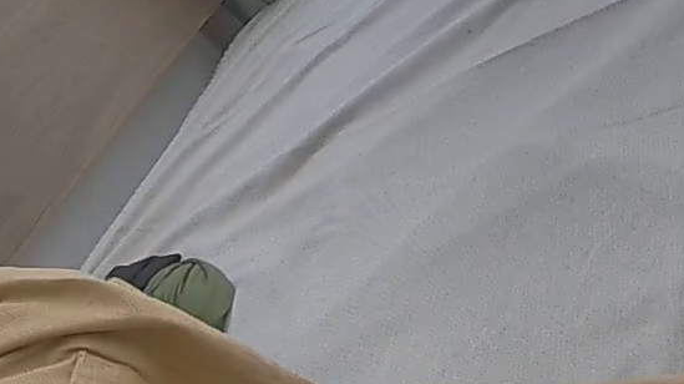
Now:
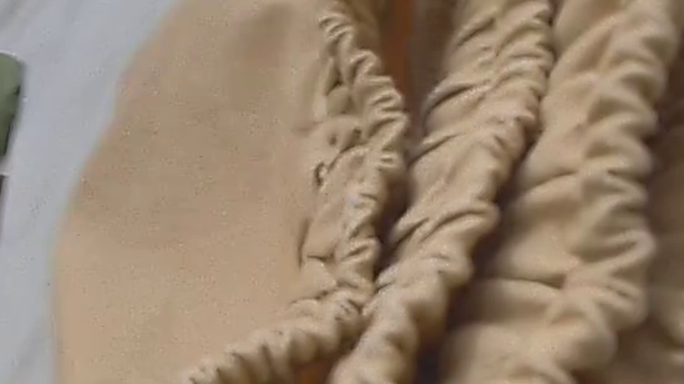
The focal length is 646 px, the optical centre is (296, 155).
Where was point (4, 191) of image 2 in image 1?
out of view
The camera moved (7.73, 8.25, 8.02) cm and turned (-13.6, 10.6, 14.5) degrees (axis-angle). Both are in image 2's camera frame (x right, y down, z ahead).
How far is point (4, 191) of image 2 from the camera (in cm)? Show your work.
Match in image 1: out of view, so can't triangulate
Estimated depth ≈ 45.1 cm
